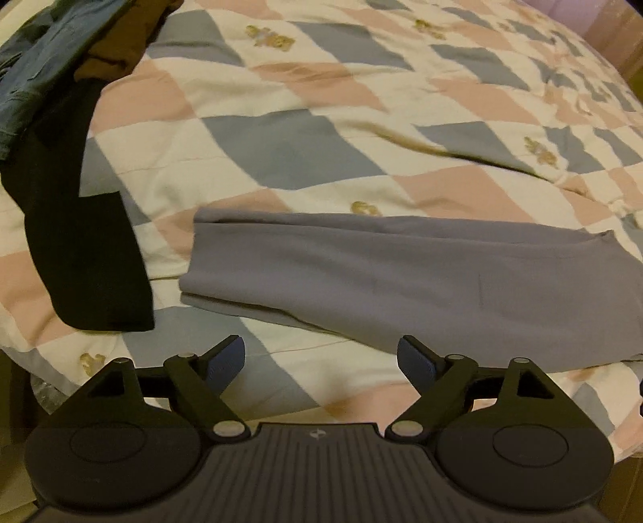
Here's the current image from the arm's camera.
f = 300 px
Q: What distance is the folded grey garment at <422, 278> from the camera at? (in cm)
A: Its depth is about 28.9 cm.
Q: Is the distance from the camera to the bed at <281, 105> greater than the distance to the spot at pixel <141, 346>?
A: yes
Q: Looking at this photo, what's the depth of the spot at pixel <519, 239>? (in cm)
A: Roughly 30.8 cm from the viewpoint.
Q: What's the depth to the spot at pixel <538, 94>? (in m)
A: Close to 0.418 m.
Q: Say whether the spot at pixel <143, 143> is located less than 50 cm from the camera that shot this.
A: yes
